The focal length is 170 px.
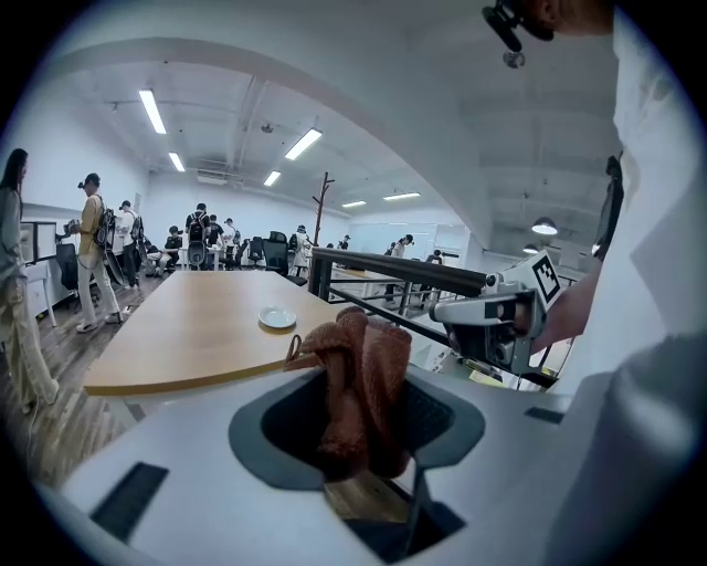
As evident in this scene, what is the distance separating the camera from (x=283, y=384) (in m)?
0.077

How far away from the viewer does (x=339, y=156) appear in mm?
3175

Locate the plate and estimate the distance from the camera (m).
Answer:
(278, 318), 0.520 m

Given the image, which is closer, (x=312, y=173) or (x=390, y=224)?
(x=312, y=173)

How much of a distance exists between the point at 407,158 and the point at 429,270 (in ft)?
4.906

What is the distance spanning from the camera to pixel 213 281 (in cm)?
74.1

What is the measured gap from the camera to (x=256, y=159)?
11.256ft

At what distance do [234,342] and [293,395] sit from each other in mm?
412

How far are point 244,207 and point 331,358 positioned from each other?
587.8cm

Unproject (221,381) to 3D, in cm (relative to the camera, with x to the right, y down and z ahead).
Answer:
(-27.3, 20.2, 25.6)

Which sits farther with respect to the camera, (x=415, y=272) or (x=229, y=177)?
(x=229, y=177)

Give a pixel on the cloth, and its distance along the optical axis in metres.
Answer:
(358, 381), 0.092 metres

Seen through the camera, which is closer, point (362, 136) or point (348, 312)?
point (348, 312)

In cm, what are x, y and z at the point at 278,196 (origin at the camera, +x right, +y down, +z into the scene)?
(-262.9, -300.1, 506.7)

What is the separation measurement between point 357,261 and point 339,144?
11.045 feet

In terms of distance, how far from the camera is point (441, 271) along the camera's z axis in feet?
1.644

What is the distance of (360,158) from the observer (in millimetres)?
3181

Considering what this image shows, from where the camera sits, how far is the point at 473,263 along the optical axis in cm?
418.8

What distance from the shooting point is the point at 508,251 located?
3.971m
